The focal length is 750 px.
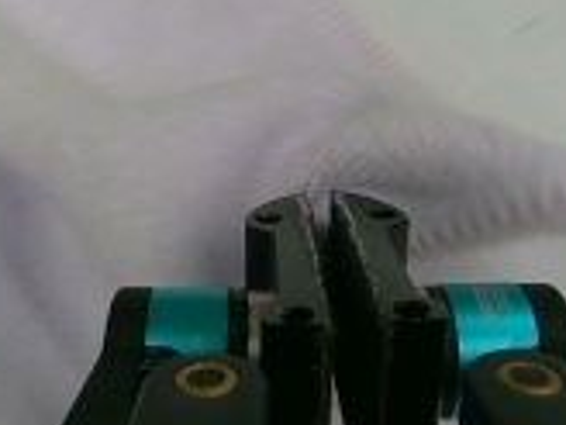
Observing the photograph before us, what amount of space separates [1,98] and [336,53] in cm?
7.5

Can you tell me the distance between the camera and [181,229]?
14.1 cm

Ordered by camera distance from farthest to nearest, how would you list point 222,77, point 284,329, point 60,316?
point 222,77
point 60,316
point 284,329

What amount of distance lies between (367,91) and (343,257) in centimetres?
7.0

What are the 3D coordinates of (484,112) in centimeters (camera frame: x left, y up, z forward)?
(-4.3, 2.1, 16.4)

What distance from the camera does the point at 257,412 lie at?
6.6 cm

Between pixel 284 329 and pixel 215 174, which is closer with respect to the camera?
pixel 284 329

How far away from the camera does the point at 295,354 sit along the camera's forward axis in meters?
0.079

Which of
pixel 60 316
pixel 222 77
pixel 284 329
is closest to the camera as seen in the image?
pixel 284 329

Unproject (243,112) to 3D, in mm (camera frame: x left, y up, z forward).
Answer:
(8, 20, 153)

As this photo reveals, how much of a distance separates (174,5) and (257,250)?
89 millimetres

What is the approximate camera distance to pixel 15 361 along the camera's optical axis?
5.19 inches

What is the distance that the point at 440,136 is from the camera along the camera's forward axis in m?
0.149

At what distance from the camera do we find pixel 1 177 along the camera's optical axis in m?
0.156

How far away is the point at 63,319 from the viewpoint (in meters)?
0.138

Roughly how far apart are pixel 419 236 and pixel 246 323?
2.64 inches

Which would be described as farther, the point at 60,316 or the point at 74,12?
the point at 74,12

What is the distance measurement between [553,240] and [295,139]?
55 millimetres

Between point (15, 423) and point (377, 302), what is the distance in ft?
0.239

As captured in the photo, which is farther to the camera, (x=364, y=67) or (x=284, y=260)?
(x=364, y=67)

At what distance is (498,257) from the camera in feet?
0.475

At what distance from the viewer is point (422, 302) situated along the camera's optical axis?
3.23 inches

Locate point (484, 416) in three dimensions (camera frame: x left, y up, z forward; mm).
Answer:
(-18, -18, 68)
